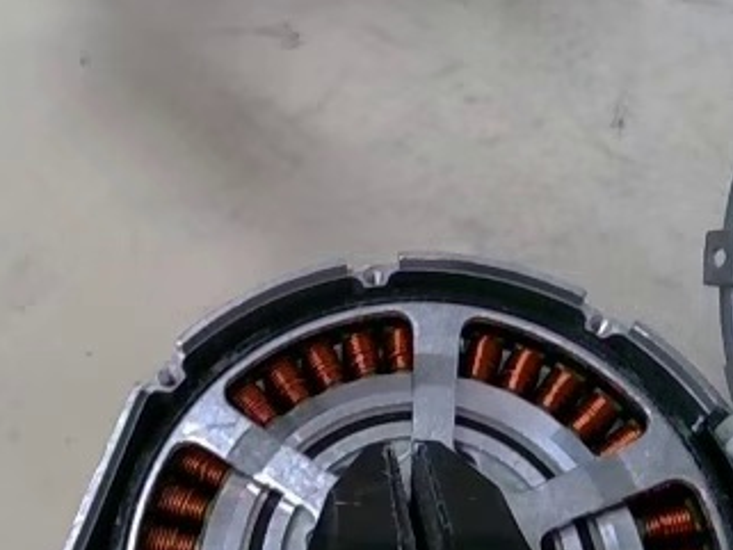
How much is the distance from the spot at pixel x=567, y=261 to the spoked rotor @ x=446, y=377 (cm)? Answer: ~5.3 cm
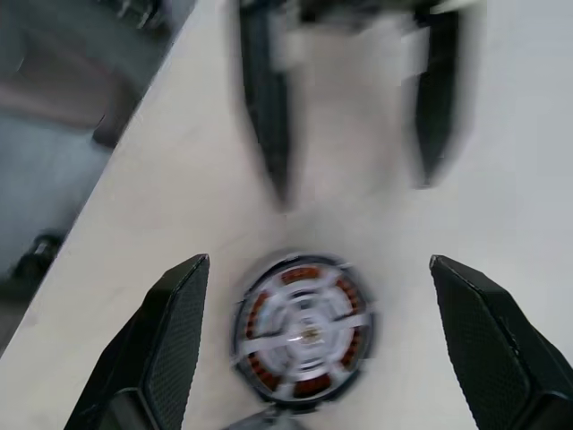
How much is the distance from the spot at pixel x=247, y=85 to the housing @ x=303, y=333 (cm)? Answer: ~12.5 cm
